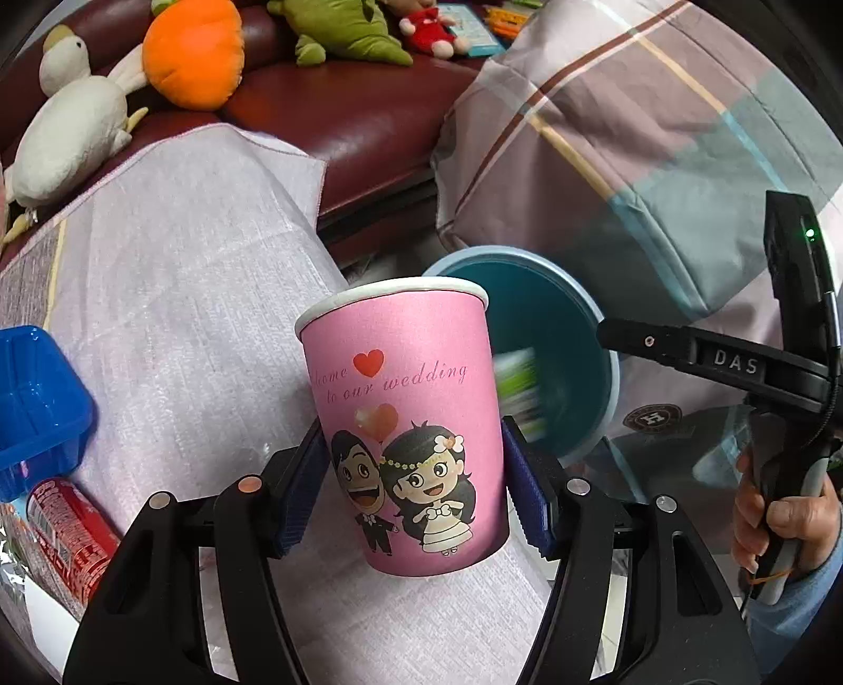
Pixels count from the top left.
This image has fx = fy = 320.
the pink paper cup width (real) ... 0.06 meters
the dark red sofa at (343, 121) depth (from camera) ... 0.43 meters
the pink paper cup/the cloth-covered table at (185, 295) farther from lens ... the cloth-covered table
